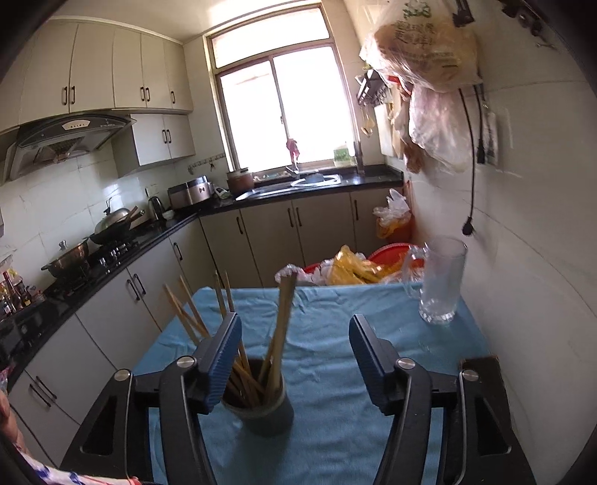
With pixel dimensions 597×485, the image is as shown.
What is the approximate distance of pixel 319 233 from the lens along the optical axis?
1489 mm

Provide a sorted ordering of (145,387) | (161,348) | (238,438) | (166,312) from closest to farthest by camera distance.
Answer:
(145,387) → (238,438) → (161,348) → (166,312)

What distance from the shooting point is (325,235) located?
58.64 inches

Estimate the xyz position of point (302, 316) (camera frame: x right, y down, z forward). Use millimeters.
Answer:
(16, 126, 483)

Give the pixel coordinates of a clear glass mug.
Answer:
(441, 283)

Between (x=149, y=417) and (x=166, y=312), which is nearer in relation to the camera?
(x=149, y=417)

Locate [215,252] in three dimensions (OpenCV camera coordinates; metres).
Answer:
(-0.626, -0.040, 1.732)

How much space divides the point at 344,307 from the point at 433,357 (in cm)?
22.2

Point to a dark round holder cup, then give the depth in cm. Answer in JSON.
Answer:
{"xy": [263, 410], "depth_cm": 21.2}

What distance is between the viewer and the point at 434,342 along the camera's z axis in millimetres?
336

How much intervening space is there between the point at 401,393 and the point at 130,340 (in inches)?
50.70

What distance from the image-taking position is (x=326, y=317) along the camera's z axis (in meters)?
0.465

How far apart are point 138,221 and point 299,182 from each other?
1364 mm

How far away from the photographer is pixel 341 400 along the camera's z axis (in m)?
0.290

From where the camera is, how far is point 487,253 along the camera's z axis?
1.392ft

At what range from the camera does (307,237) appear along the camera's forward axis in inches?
59.98

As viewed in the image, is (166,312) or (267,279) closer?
(166,312)

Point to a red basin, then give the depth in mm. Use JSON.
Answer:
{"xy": [388, 253], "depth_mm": 894}

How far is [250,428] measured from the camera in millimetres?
243

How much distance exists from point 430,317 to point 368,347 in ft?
1.288

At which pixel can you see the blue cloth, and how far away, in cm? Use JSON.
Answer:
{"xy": [328, 317], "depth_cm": 46.3}
